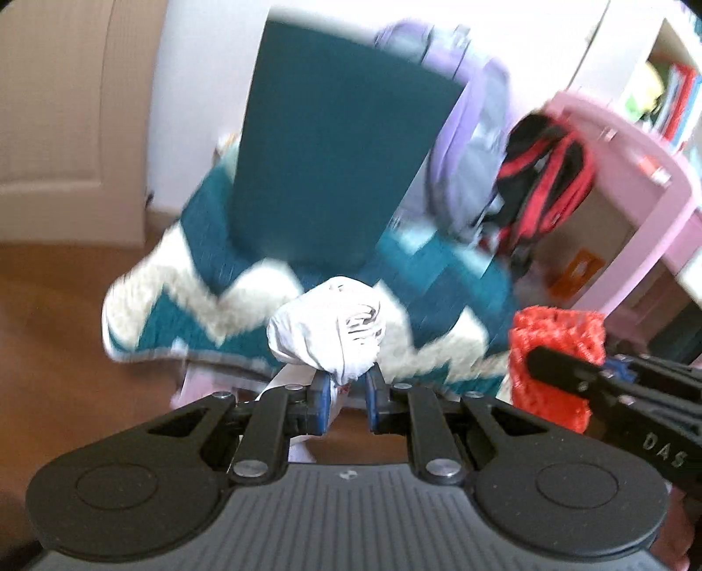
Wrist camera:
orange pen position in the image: Orange pen not found
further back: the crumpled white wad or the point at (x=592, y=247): The point at (x=592, y=247)
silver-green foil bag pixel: No silver-green foil bag in this image
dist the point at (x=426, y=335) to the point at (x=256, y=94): 37 centimeters
